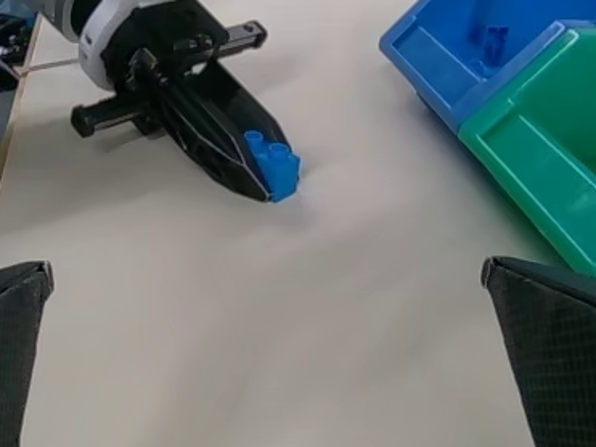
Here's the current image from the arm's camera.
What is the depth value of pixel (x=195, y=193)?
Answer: ~30.8 cm
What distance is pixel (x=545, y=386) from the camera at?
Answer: ~8.9 cm
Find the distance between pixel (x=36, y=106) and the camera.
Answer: ~36.3 cm
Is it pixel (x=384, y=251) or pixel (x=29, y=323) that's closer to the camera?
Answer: pixel (x=29, y=323)
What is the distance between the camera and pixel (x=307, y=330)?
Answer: ~23.8 cm
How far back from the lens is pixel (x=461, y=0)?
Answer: ~38.4 cm
